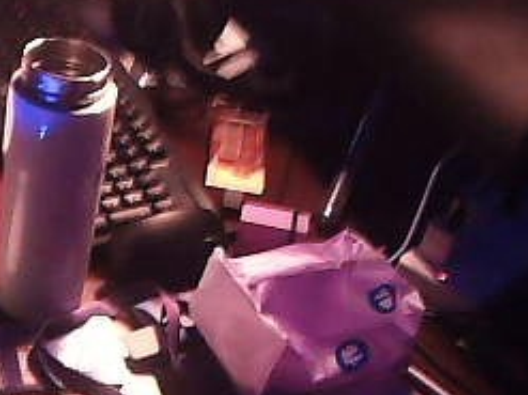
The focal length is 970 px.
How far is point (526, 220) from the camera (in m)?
0.868
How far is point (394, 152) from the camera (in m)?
0.928
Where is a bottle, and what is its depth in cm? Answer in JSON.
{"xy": [60, 97], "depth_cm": 58.7}
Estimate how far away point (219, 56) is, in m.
1.002
